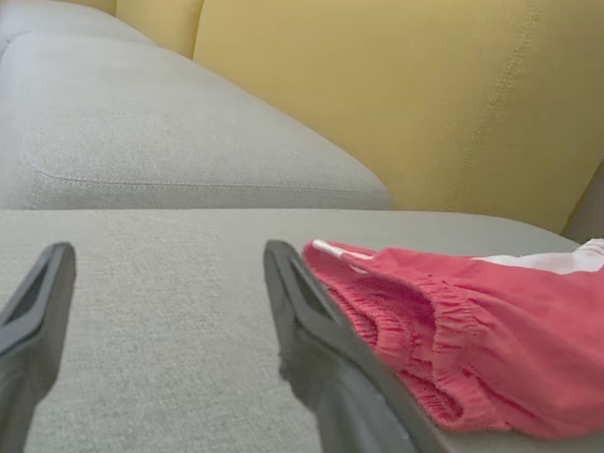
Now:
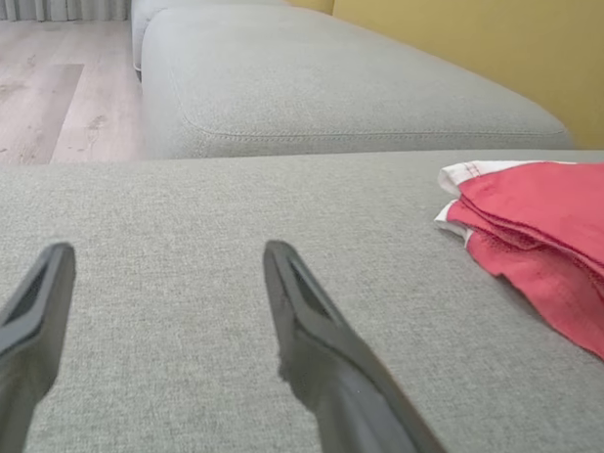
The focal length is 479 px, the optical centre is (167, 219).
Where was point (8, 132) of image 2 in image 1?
out of view
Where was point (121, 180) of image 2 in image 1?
out of view
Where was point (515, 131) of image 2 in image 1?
[341, 188]
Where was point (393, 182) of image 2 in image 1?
[218, 250]
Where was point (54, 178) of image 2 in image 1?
out of view
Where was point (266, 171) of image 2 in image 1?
[89, 234]
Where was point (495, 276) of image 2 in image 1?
hidden
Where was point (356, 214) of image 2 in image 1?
[173, 292]
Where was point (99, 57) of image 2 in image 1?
out of view
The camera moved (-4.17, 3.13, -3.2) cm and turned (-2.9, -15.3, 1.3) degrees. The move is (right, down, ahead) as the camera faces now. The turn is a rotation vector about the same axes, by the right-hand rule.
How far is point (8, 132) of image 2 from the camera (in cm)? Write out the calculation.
Match in image 1: out of view, so can't triangulate
Estimated depth ~ 147.8 cm
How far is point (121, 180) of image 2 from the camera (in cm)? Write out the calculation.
Match in image 1: out of view, so can't triangulate
Estimated depth ~ 37.3 cm
